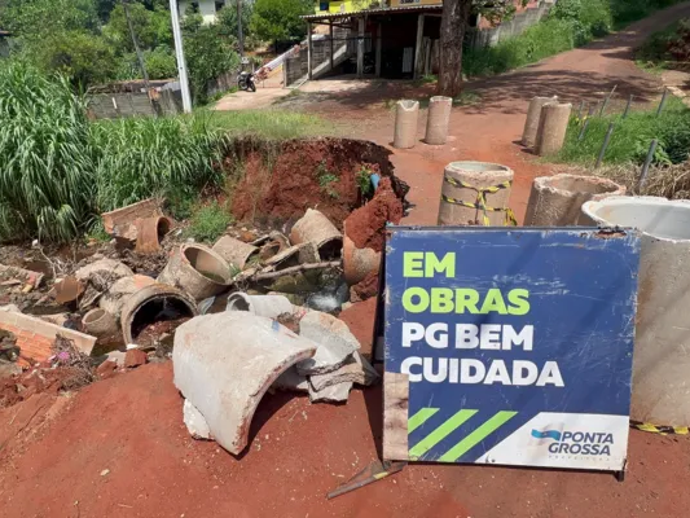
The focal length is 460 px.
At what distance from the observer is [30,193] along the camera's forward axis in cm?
722

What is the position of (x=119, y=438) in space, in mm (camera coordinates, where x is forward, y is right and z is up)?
(3173, -1624, -1291)

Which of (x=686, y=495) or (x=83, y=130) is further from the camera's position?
(x=83, y=130)

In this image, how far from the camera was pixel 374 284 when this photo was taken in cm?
592

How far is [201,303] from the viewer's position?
20.8 feet

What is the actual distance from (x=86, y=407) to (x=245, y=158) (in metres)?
6.70

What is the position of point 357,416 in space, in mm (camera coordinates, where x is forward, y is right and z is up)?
(3350, 80, -1130)

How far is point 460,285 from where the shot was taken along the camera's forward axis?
284 cm

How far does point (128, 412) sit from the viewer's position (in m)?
3.41

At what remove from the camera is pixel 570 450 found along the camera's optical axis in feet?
9.61

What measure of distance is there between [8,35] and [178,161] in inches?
2169

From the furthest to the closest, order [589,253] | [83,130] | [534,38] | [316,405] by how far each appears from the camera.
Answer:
1. [534,38]
2. [83,130]
3. [316,405]
4. [589,253]

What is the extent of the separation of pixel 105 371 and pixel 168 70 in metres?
29.2

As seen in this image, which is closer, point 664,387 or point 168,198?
point 664,387

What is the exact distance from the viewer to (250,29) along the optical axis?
118ft

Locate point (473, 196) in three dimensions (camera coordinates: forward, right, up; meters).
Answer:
(5.02, 1.32, 0.66)

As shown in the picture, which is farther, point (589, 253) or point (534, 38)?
point (534, 38)

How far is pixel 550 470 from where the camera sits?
2.99 meters

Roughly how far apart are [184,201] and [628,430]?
8.06 meters

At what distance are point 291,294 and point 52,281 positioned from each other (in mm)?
4015

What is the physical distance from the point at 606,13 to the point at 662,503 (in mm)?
34794

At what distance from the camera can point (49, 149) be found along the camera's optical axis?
7.29 m

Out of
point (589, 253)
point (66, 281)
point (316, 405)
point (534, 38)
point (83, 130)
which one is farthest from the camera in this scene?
point (534, 38)
